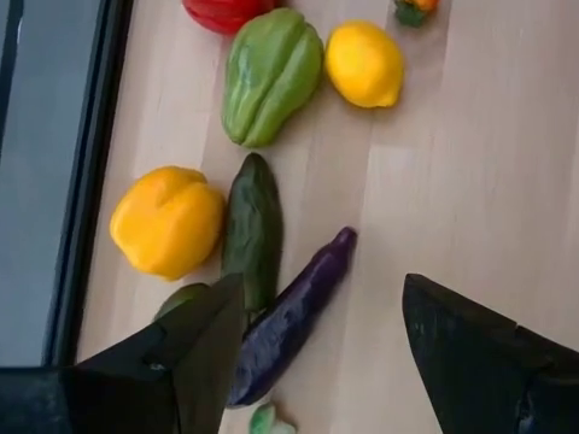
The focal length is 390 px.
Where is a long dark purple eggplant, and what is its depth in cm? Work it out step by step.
Pixel: (278, 335)
Edges: (228, 405), (352, 229)
Span in pixels = sqrt((352 - 228)^2 + (405 - 229)^2) = 215 px
True span ≈ 15.8 cm
Distance from the camera = focal length * true span / span in pixels = 390 * 15.8 / 215 = 28.7 cm
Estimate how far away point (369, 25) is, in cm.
27.3
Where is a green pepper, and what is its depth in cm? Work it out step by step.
Pixel: (278, 50)
Edges: (227, 64), (312, 92)
Span in pixels = sqrt((312 - 227)^2 + (92 - 64)^2) = 89 px
True span ≈ 6.7 cm
Distance from the camera = focal length * true span / span in pixels = 390 * 6.7 / 89 = 29.4 cm
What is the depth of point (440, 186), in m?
0.292
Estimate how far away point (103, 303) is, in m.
0.356
